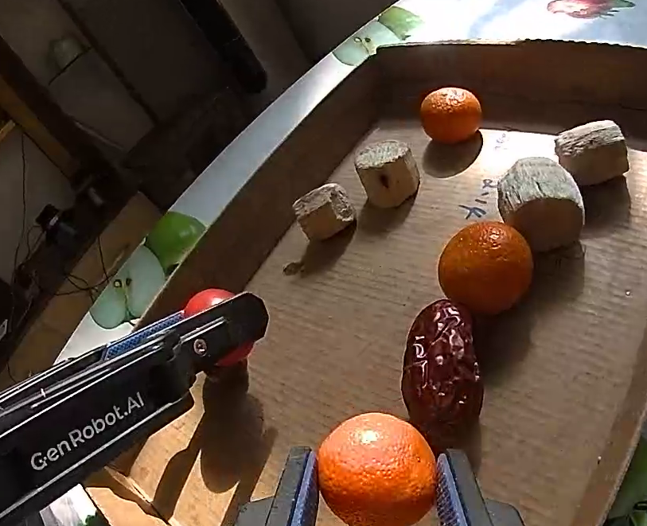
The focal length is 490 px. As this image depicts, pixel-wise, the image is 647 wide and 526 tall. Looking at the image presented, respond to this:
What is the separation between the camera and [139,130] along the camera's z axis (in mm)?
1839

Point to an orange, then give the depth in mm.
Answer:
(377, 469), 105 mm

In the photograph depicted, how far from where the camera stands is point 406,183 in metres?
0.238

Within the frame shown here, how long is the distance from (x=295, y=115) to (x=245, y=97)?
1698 millimetres

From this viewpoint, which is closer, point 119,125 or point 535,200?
point 535,200

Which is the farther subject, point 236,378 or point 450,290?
point 236,378

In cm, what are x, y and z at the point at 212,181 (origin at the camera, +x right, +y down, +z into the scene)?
(-7.5, -5.5, 32.0)

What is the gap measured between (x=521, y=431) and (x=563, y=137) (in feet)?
0.415

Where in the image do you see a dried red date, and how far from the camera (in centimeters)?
(442, 368), 14.5 centimeters

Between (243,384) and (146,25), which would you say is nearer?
(243,384)

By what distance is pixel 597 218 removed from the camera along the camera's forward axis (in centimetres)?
18.4

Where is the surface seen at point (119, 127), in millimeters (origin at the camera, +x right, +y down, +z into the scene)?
(-814, -557, 1787)

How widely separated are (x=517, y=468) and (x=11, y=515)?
14.3 centimetres

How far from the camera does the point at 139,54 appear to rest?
1.704 meters

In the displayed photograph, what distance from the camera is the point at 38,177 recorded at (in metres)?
1.689

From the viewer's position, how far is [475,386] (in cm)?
14.1

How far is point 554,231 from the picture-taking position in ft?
0.562

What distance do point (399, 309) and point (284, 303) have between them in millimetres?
62

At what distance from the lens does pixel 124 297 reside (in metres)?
0.294
